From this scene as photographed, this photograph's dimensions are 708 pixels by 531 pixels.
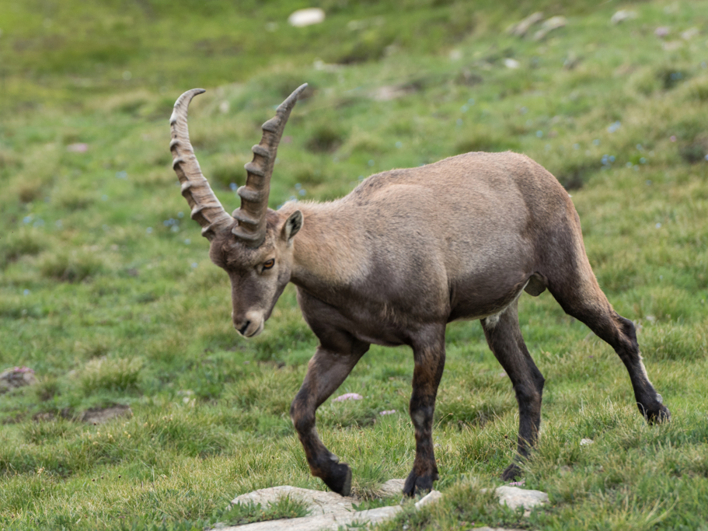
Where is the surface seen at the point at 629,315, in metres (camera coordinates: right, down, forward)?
(3.24, 0.59, 17.38)

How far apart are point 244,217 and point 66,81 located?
5808 cm

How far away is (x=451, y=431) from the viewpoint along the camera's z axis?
1385 cm

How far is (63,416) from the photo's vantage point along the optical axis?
16.8m

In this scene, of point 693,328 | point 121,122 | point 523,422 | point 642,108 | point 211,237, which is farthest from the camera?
point 121,122

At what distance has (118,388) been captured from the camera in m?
17.7

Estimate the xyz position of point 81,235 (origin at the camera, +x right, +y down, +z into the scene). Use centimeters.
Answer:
(-504, -55, 2729)

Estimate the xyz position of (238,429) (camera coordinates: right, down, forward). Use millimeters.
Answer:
(-1201, 1701, 15295)

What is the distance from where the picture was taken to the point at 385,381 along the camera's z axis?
16923mm

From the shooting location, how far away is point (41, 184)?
31.7m

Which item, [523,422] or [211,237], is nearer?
[211,237]

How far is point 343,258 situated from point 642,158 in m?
14.2

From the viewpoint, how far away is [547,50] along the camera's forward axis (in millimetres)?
37040

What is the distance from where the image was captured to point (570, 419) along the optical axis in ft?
41.8

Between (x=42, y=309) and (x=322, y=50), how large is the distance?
3937cm

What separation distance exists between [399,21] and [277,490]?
162 ft

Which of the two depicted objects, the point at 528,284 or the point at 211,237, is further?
the point at 528,284

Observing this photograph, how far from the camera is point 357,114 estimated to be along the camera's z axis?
3350cm

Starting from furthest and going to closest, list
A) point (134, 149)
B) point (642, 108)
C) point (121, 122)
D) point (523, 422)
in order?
1. point (121, 122)
2. point (134, 149)
3. point (642, 108)
4. point (523, 422)

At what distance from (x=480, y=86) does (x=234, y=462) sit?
23006 mm

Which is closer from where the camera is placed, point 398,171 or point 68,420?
point 398,171

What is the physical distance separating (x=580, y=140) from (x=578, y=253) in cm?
1420

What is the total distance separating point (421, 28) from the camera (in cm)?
5400
